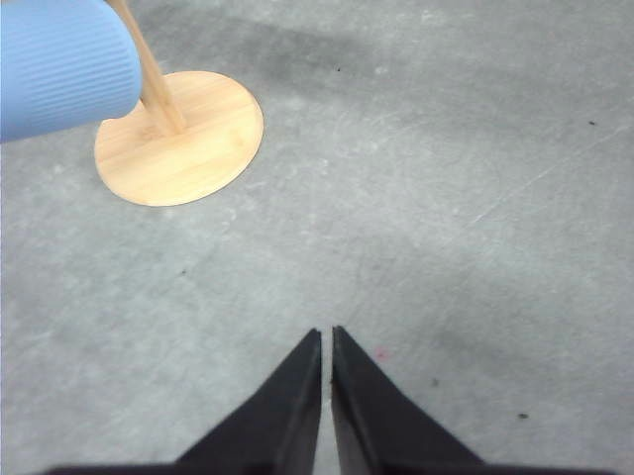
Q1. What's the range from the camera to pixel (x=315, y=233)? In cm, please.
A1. 34.5 cm

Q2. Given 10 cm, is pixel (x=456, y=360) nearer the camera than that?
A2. no

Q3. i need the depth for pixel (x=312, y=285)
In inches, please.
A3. 12.7 in

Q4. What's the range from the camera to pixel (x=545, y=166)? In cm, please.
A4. 35.4 cm

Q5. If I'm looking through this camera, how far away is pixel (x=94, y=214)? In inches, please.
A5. 14.8 in

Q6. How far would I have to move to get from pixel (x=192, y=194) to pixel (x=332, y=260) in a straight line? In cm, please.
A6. 13.1 cm

